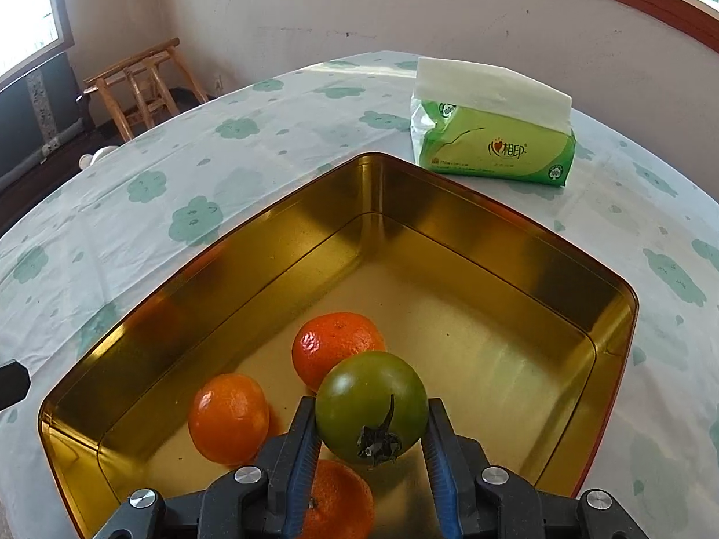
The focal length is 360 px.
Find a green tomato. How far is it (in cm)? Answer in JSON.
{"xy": [372, 404], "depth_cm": 9.8}
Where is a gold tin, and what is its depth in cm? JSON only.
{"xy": [511, 323], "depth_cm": 18.7}
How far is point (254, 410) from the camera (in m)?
0.13
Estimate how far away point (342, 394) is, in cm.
10.1
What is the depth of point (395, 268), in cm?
21.0
